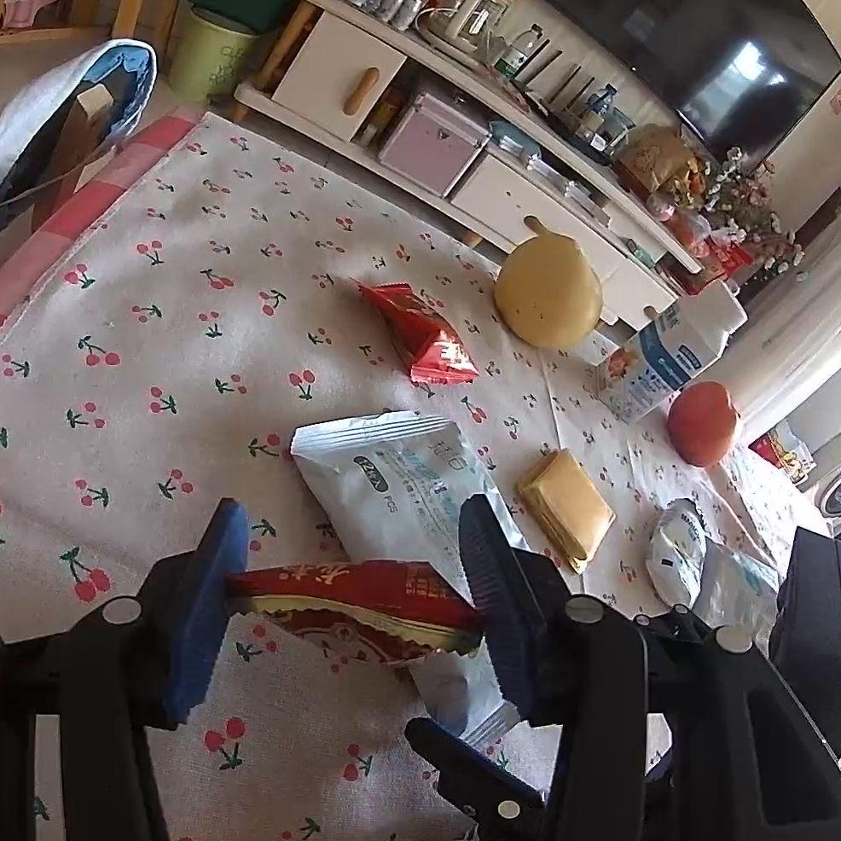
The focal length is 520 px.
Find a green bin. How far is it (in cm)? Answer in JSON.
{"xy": [212, 49], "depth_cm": 116.8}
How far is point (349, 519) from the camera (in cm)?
18.7
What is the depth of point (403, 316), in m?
0.274
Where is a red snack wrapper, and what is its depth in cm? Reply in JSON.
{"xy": [430, 346], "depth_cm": 25.9}
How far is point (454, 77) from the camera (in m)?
1.140
